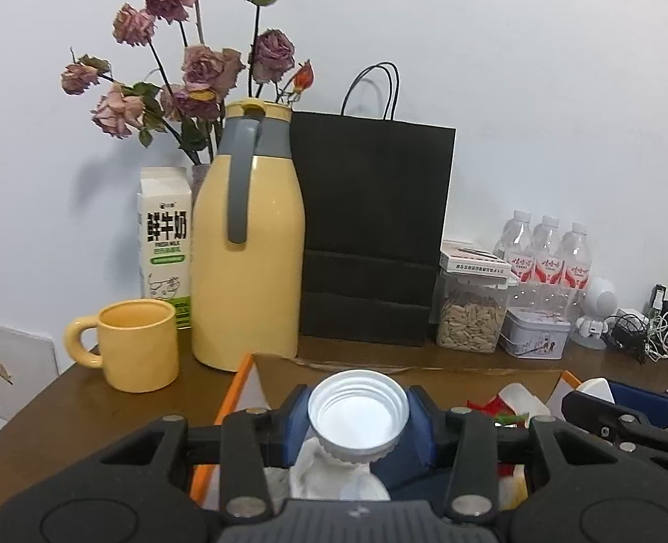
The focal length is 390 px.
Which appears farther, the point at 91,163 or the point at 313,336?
the point at 91,163

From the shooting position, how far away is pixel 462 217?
65.5 cm

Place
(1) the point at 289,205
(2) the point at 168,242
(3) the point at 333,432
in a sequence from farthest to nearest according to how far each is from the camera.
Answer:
(2) the point at 168,242 > (1) the point at 289,205 > (3) the point at 333,432

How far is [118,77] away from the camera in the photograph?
23.98 inches

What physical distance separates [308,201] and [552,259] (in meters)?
0.432

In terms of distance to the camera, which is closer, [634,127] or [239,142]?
[239,142]

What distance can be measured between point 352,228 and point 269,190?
174mm

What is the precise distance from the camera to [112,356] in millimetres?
360

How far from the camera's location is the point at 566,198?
2.072 feet

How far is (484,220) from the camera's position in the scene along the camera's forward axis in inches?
25.71

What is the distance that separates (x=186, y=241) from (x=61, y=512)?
510mm

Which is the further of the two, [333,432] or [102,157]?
[102,157]

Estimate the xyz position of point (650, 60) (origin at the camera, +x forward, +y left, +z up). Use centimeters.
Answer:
(53.6, -68.0, 49.1)

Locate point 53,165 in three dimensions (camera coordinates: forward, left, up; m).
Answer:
(0.655, 0.613, 0.242)

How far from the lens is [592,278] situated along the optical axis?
63.7cm

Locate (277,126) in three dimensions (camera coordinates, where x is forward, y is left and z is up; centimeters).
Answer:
(42.0, 6.6, 16.7)

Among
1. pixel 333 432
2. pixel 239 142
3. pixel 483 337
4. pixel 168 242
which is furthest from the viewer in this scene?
pixel 483 337

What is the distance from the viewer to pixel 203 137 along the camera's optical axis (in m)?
0.531

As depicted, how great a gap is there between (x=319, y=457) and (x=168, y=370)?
0.808 feet

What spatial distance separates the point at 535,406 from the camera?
0.274 meters

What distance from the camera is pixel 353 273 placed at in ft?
1.851

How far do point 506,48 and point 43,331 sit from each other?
3.872 ft

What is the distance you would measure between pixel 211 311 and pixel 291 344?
0.114 meters
